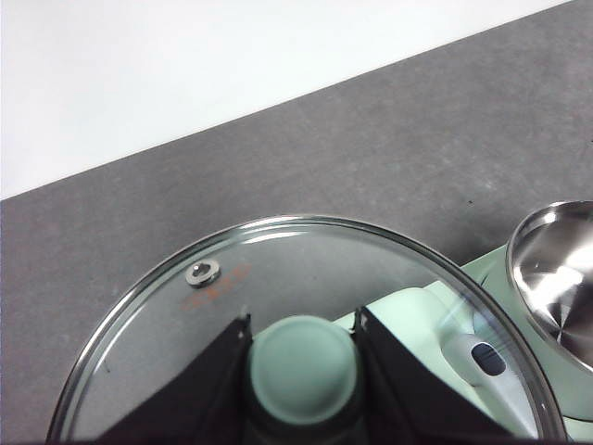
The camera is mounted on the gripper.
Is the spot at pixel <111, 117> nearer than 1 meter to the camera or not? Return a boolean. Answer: True
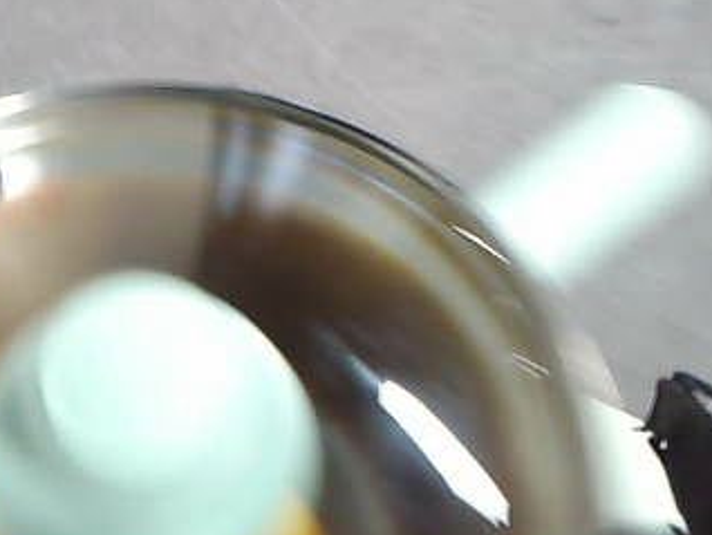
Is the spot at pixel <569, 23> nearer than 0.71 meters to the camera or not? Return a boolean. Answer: True
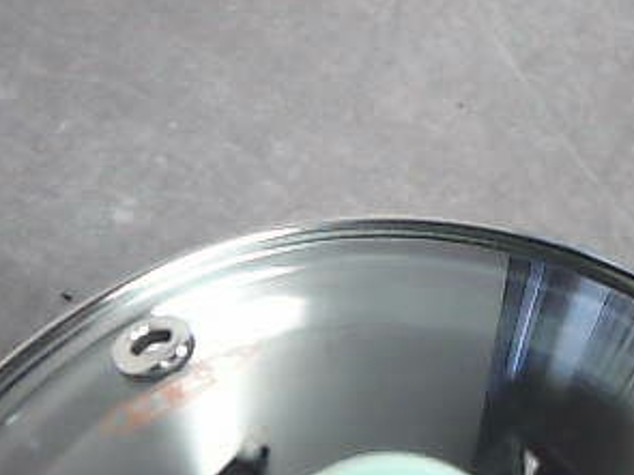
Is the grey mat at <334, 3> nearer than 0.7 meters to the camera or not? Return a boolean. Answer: True
